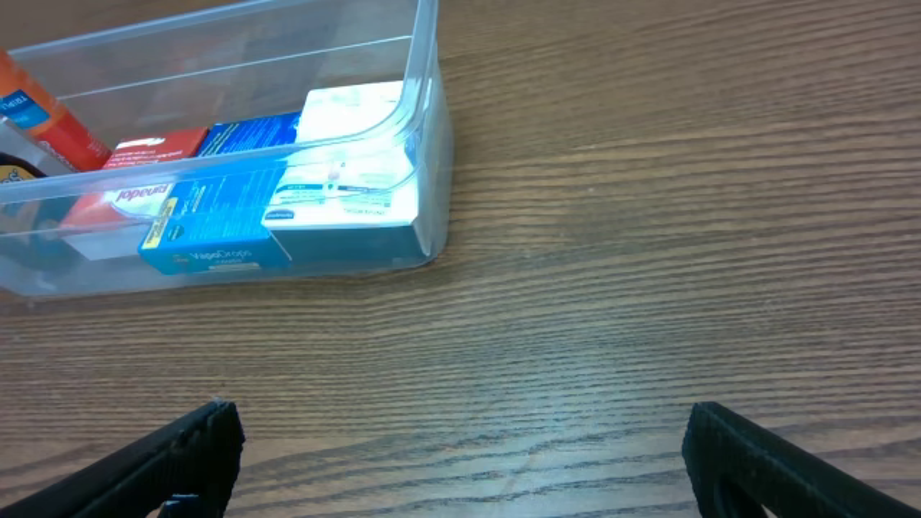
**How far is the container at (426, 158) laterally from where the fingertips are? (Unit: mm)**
left: 17 mm

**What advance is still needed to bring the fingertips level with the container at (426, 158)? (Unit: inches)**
6.9 in

